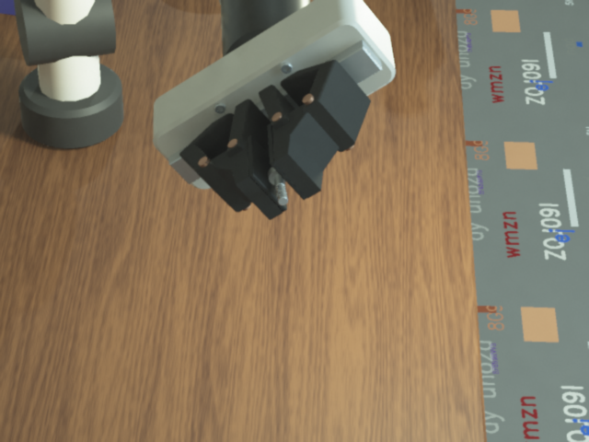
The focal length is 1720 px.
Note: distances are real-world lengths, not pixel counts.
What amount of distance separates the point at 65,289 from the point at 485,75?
5.522ft

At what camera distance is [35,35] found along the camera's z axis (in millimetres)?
1210

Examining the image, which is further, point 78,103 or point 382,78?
point 78,103

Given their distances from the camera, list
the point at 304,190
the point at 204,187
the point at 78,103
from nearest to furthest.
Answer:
the point at 304,190
the point at 204,187
the point at 78,103

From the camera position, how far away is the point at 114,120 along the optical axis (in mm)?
1275

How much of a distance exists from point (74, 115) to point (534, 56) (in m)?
1.646

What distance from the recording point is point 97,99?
126.1cm

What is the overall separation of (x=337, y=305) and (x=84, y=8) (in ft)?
0.916

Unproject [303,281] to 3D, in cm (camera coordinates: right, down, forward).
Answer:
(0.6, 4.1, 115.9)

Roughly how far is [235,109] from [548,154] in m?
1.916

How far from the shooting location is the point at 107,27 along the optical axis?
4.012 ft

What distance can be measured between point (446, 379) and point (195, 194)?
9.89 inches

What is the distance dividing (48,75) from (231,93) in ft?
1.828

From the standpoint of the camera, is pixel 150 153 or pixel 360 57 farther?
pixel 150 153

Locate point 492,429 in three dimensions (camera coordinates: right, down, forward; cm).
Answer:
(24.6, 25.9, 213.5)

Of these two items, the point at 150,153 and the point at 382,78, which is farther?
the point at 150,153

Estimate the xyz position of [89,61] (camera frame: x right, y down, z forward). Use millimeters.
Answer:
(-149, -116, 1248)

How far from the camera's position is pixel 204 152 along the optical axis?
719 mm

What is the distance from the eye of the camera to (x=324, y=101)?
682 millimetres

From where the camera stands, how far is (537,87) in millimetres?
2722

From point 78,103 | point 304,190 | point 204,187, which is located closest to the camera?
point 304,190

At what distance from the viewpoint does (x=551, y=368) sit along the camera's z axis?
2.221 metres

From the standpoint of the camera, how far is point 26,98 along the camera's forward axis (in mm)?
1263
